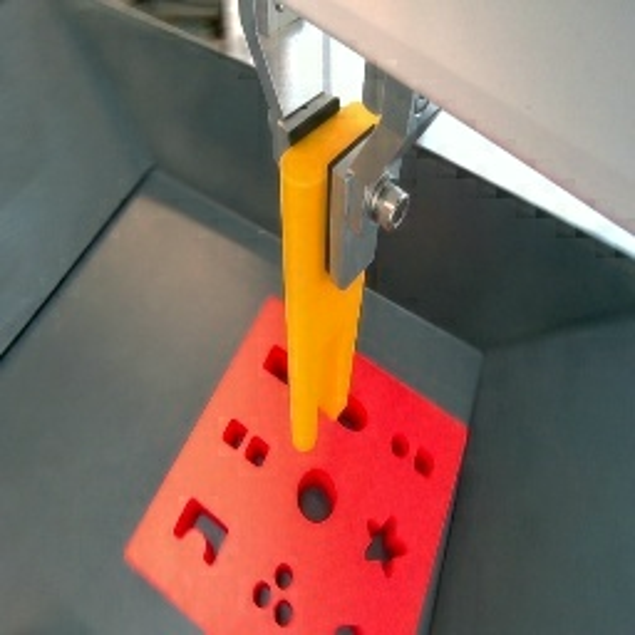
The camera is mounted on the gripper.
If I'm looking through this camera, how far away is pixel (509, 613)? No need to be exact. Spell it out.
Twelve inches.
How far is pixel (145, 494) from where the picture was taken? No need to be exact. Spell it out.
Fifteen inches.
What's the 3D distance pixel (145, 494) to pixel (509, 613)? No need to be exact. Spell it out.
Thirteen inches.
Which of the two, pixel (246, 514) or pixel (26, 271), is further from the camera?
Pixel (26, 271).
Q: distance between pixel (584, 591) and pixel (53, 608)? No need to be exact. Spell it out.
Seventeen inches.
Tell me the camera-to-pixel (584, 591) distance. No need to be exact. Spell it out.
Eleven inches.
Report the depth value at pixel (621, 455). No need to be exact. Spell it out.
Thirteen inches.
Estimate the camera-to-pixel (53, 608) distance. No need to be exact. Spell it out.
Thirteen inches.
